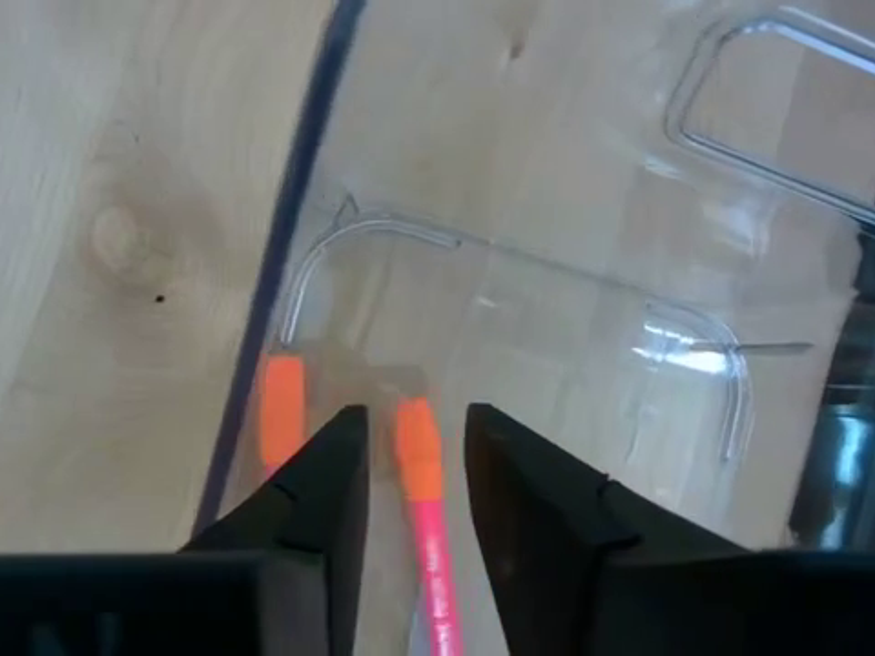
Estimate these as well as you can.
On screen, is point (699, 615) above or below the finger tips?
below
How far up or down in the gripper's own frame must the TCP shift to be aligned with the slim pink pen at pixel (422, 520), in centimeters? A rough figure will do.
down 4 cm
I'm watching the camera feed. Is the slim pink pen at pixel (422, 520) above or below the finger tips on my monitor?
below
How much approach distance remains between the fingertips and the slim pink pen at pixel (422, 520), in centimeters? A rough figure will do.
3 cm
